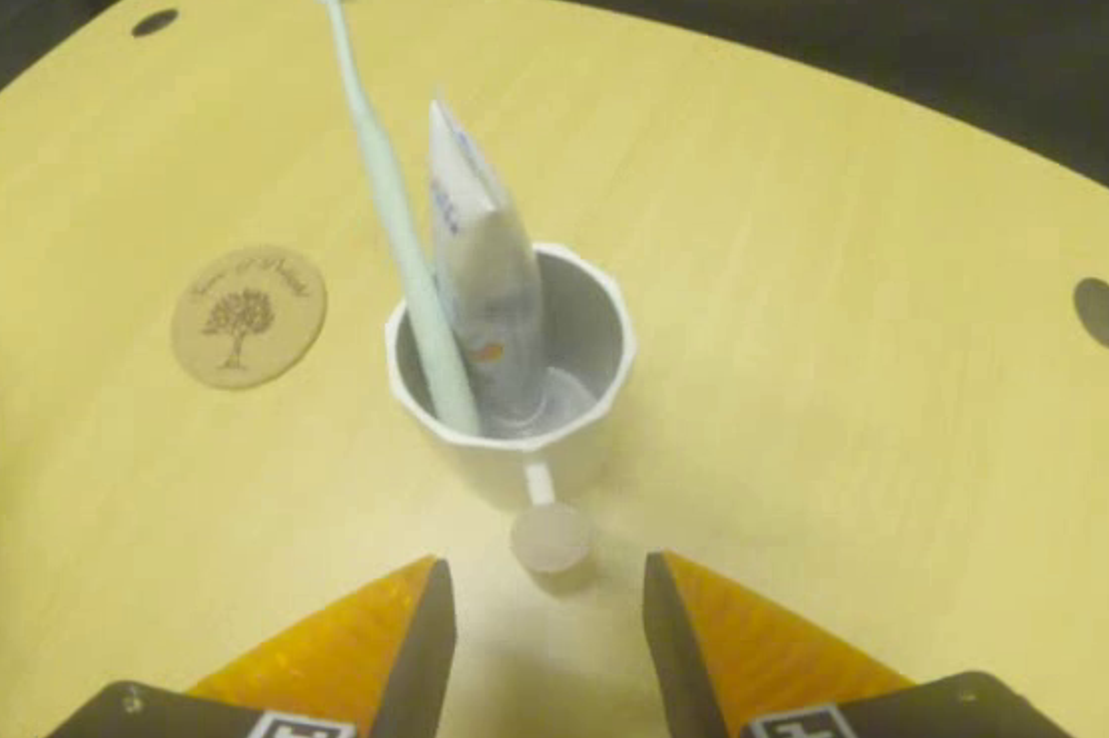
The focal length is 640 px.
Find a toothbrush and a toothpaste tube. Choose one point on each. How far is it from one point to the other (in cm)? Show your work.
Toothbrush: at (455, 407), depth ≈ 19.0 cm
Toothpaste tube: at (481, 242), depth ≈ 16.3 cm
Offset across the image ≈ 5.6 cm
Depth offset = 19.0 − 16.3 = 2.7 cm
Straight-line distance = √(offset across the image² + depth offset²) = √(5.6² + 2.7²) = 6.2 cm
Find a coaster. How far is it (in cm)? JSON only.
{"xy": [252, 308], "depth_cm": 32.4}
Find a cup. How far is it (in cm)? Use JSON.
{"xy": [543, 461], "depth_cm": 18.4}
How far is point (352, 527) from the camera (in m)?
0.252
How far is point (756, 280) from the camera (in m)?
0.333
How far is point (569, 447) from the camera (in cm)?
18.6
